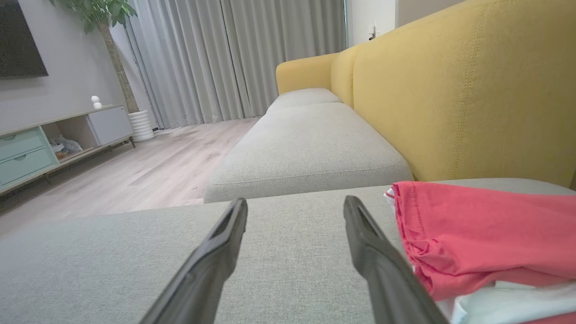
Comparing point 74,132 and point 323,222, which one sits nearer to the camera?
point 323,222

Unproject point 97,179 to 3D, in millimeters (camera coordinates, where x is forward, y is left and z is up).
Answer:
(1945, 1529, -136)

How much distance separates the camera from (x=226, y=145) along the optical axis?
2343 millimetres

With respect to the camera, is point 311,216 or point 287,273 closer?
point 287,273

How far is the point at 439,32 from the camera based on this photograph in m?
0.550

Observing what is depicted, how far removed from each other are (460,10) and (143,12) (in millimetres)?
4067

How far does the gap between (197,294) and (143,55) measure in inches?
170.66

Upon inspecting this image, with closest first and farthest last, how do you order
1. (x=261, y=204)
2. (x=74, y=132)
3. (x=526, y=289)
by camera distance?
(x=526, y=289) → (x=261, y=204) → (x=74, y=132)

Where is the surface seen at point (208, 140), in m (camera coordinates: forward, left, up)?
(2.707, 0.870, 0.232)

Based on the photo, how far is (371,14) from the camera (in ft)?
6.888

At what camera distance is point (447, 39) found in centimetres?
51.4

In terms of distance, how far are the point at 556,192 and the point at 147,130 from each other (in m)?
3.604

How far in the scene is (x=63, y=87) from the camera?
2.440 meters

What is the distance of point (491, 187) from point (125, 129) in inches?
126.03

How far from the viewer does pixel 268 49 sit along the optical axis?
11.374 ft

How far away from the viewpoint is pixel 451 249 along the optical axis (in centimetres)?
18.2

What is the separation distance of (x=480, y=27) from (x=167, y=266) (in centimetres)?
64.0

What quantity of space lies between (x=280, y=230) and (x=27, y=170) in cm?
235.2

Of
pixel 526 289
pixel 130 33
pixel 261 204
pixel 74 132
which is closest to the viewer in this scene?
pixel 526 289

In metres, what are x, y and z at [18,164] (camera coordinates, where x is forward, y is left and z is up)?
(1.672, 1.912, -0.010)

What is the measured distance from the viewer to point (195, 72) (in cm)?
361.6

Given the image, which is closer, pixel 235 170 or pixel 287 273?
pixel 287 273

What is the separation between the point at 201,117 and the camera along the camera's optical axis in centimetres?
381.7
